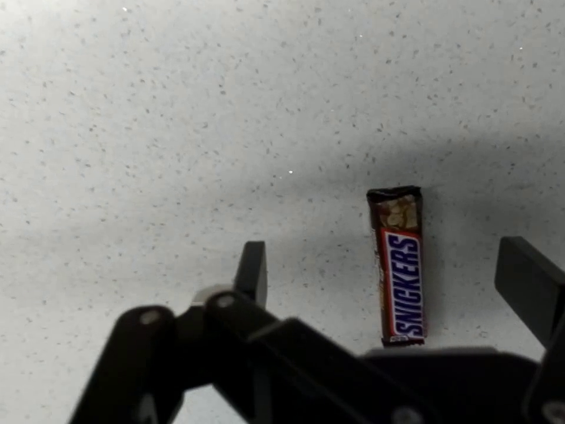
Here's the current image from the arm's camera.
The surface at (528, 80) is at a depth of 25.1 cm.
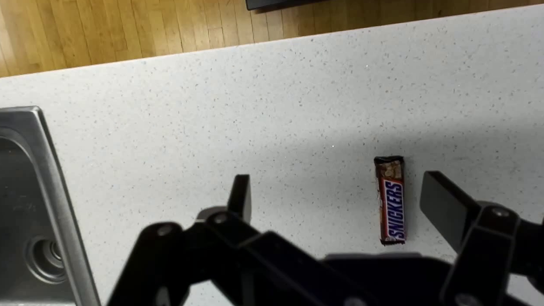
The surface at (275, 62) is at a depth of 37.7 cm.
